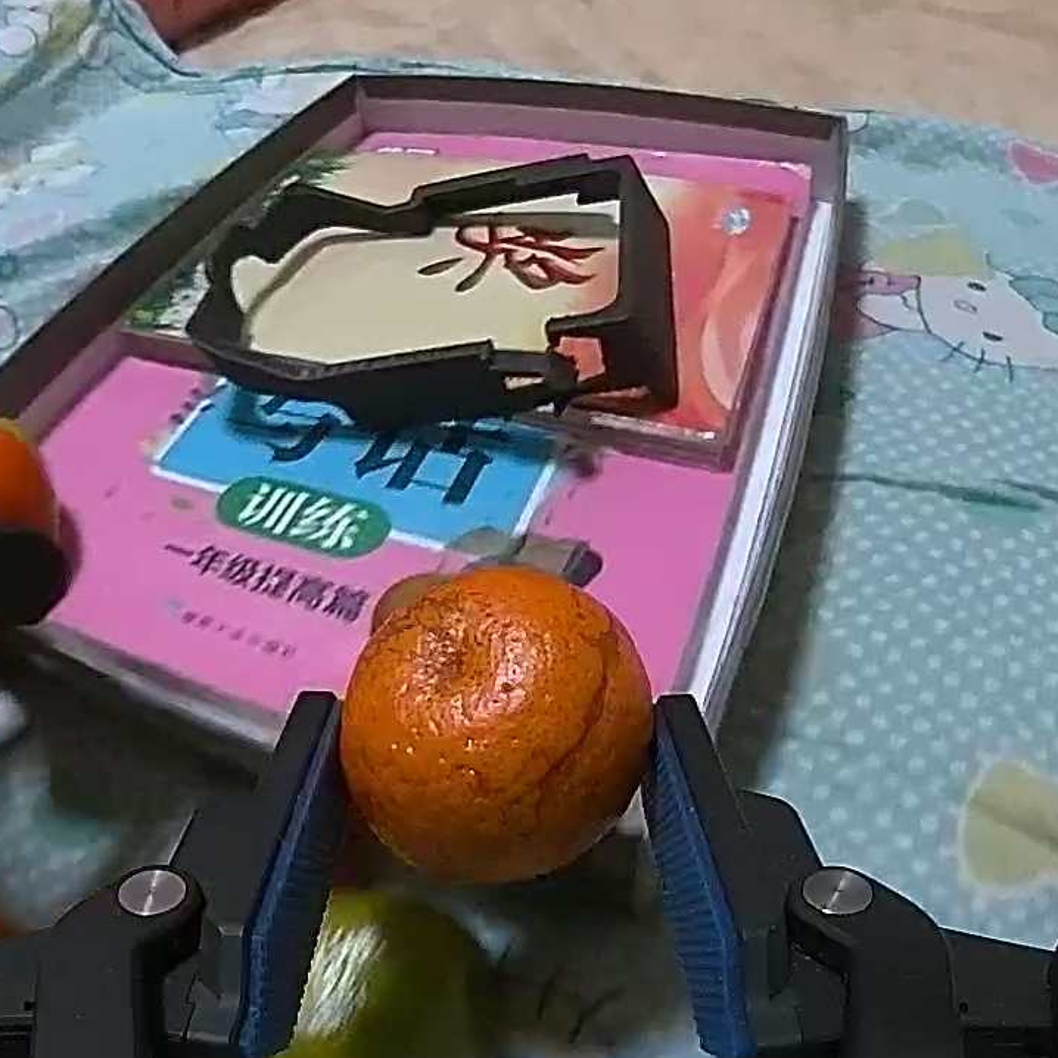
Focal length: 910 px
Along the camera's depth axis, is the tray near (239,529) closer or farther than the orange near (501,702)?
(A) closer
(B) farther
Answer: (B)
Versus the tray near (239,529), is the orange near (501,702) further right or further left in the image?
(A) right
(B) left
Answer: (A)
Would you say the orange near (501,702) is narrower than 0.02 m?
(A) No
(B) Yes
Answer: (A)
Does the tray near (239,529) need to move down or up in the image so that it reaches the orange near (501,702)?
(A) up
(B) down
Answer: (B)
